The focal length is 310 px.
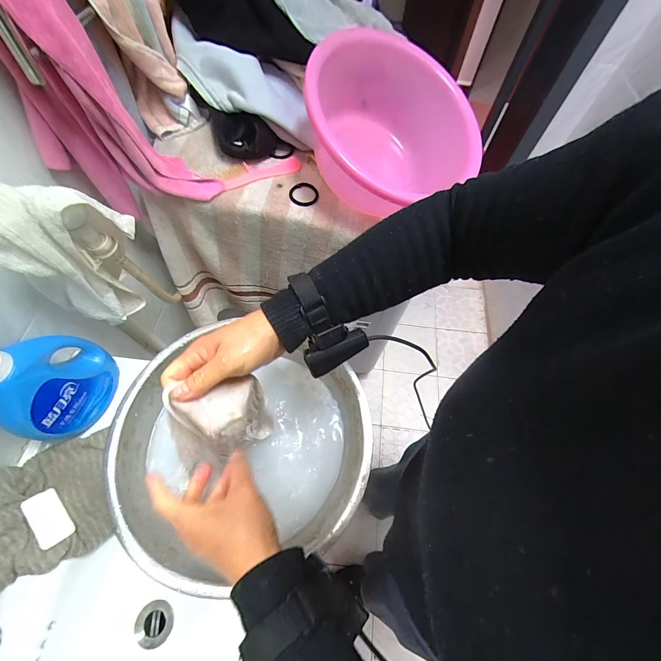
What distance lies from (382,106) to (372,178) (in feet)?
0.435

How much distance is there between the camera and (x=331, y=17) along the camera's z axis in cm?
58.0

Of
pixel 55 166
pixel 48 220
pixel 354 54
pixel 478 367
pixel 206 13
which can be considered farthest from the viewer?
pixel 206 13

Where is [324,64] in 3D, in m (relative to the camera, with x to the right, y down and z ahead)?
(-0.010, -0.448, 0.526)

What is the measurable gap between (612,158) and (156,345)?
0.858 metres

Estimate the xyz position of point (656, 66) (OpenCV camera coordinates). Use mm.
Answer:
(790, -639, 758)

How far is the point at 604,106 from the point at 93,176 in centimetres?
147.0

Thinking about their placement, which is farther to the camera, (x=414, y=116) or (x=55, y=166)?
(x=414, y=116)

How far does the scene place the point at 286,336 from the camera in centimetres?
30.8

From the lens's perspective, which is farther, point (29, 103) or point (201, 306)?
point (201, 306)

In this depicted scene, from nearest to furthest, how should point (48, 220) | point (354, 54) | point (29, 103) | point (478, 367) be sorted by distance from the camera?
point (478, 367) → point (48, 220) → point (29, 103) → point (354, 54)

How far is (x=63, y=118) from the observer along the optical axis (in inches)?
17.48

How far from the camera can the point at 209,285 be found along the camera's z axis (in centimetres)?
78.3

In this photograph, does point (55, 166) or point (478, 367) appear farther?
point (55, 166)

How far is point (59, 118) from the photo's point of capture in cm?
44.2

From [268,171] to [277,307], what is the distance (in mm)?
431

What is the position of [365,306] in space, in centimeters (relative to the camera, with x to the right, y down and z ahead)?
(3.7, -2.6, 33.0)

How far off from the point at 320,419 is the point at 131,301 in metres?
0.386

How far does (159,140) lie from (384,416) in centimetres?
119.7

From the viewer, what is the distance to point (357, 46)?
0.536m

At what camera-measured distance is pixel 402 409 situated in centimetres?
136.9

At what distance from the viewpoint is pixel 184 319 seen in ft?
2.916

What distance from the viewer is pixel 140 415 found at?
46.6 centimetres
